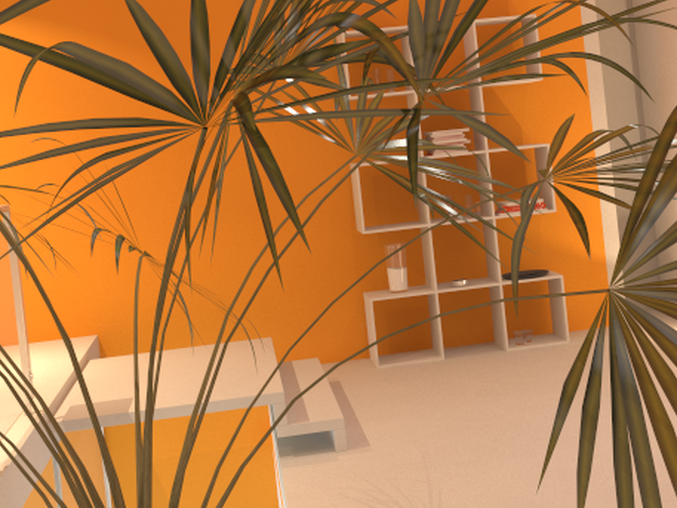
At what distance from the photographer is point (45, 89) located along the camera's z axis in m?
7.94

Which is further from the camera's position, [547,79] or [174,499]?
[547,79]

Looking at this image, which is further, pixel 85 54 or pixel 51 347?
pixel 51 347

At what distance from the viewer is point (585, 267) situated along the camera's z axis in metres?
8.32

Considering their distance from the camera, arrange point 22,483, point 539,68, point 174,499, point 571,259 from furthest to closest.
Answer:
point 571,259
point 539,68
point 22,483
point 174,499

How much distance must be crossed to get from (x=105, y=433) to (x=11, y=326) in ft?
9.52

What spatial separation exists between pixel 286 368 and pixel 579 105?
8.36 ft

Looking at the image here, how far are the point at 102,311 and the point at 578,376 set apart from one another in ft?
20.7

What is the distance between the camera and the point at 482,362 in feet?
25.1

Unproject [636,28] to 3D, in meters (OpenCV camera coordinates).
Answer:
(1.97, -1.49, 8.50)

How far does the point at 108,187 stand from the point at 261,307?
3.85 feet

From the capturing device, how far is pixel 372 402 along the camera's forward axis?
692cm

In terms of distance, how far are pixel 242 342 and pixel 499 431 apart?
1984 mm

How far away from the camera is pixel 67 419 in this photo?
583 centimetres

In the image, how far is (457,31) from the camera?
90.5 inches

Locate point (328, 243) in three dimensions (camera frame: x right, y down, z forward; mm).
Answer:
(-61, -68, 8163)

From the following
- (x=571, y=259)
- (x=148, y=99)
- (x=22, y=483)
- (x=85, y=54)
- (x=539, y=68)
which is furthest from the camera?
(x=571, y=259)

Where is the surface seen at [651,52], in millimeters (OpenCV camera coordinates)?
(2009, -1291, 8264)

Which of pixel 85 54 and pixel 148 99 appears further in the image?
pixel 148 99

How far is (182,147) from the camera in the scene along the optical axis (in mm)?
8044

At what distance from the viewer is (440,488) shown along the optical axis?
203 inches

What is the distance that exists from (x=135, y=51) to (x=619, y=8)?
324 cm

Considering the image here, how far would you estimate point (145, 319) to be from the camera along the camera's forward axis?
26.6ft
